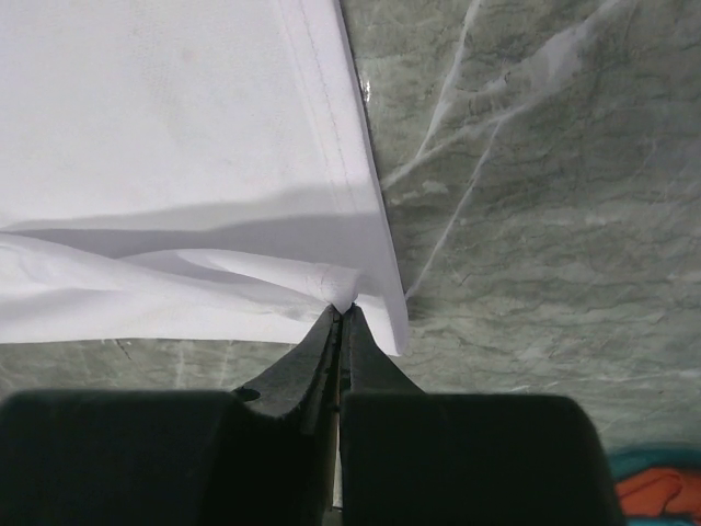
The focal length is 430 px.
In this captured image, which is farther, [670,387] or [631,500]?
[631,500]

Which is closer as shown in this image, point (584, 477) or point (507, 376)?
point (584, 477)

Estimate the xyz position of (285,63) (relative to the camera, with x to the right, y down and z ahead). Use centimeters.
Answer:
(-2.3, -6.2, 13.5)

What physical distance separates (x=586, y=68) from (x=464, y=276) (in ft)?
0.294

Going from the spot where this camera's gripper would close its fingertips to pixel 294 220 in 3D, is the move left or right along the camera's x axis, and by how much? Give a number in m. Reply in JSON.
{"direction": "left", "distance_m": 0.022}

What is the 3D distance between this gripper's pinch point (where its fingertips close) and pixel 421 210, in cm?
4.9

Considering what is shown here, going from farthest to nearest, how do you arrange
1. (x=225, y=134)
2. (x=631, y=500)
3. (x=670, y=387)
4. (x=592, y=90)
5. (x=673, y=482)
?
(x=631, y=500), (x=673, y=482), (x=670, y=387), (x=225, y=134), (x=592, y=90)

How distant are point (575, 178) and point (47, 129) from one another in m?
0.201

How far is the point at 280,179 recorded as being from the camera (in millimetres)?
166

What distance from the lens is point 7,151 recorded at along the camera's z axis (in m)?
0.183

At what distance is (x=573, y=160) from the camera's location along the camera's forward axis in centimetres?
13.9

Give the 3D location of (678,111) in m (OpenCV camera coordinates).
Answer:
(0.092, -0.043, 0.123)

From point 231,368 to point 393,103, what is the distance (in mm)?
206

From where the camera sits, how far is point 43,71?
0.153 m

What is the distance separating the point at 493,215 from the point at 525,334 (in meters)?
0.072

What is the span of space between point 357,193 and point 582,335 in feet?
0.401

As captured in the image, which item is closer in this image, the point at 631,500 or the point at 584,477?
the point at 584,477

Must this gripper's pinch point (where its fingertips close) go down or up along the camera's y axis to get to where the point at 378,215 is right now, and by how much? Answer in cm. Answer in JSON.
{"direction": "up", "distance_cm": 3.6}

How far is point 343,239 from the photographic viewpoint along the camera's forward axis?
0.587 ft

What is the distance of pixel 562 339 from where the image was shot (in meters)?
0.198

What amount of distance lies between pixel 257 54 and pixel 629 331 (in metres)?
0.185

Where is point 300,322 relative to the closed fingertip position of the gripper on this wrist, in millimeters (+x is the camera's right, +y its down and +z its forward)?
(-24, 12, 66)

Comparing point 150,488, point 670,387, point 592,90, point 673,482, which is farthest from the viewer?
point 673,482

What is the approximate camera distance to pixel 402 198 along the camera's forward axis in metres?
0.162

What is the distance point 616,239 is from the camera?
0.156 m

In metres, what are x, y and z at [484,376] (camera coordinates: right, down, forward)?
(0.067, 0.062, 0.230)

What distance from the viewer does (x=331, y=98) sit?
0.458 feet
